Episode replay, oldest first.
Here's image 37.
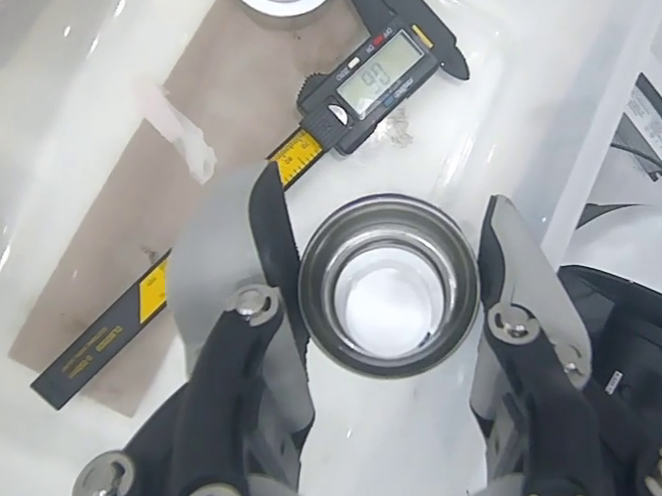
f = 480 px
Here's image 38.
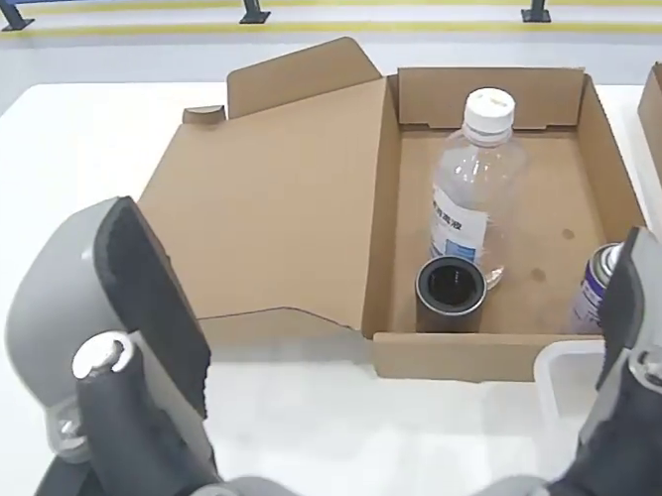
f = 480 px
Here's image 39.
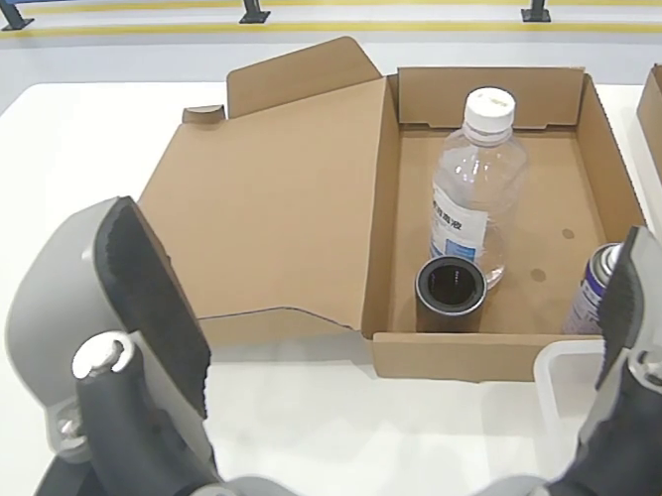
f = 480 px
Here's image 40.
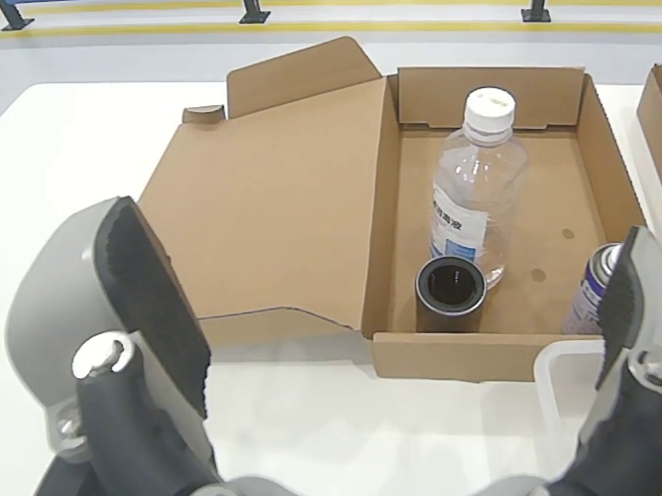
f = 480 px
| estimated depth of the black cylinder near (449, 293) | 0.35 meters |
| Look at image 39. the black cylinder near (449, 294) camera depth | 0.35 meters |
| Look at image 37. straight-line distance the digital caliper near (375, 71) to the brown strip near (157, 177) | 0.11 meters |
